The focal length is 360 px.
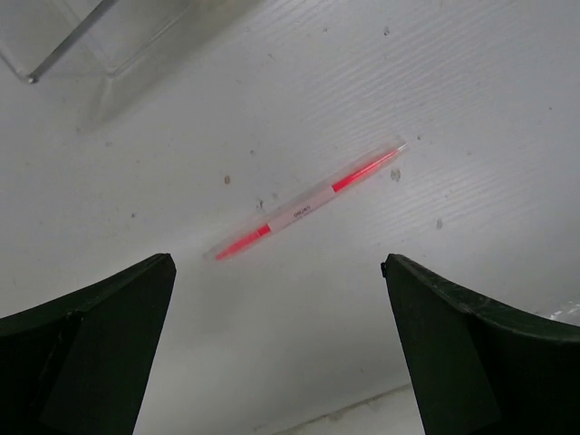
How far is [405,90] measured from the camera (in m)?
0.206

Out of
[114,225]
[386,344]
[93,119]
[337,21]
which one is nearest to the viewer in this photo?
[337,21]

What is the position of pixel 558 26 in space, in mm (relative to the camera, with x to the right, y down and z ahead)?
(145, -107, 192)

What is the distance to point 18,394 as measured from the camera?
67 millimetres

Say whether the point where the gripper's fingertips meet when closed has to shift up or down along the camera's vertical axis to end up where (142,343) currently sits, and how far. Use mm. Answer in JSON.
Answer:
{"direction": "down", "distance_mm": 25}

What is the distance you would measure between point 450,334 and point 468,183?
0.524 ft

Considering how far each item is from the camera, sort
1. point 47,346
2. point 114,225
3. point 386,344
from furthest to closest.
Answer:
point 386,344, point 114,225, point 47,346

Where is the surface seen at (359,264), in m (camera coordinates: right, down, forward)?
(0.046, 0.028, 0.243)

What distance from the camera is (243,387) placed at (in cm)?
28.3

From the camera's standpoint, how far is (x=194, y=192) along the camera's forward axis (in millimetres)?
231

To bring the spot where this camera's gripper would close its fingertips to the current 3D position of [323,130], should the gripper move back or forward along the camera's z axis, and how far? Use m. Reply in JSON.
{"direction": "forward", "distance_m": 0.065}

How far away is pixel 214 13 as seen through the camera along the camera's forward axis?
0.643ft

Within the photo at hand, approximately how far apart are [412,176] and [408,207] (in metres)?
0.021

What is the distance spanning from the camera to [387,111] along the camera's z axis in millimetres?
210

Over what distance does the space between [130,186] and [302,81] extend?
12.9 centimetres

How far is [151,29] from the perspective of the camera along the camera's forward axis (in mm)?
199

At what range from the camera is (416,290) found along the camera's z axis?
11.4 centimetres

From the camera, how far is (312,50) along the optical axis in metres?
0.201

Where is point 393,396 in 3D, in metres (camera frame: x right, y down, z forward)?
(0.081, 0.139, 0.281)

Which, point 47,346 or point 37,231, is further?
point 37,231

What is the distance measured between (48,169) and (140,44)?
0.335 feet

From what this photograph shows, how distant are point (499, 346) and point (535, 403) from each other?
0.010 metres

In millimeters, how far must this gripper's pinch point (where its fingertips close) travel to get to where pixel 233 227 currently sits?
95

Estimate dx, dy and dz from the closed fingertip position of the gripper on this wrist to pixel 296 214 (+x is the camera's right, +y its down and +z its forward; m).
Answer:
(0.009, -0.022, 0.084)

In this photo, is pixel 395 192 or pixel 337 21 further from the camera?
pixel 395 192

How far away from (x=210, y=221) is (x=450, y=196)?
15.7 cm
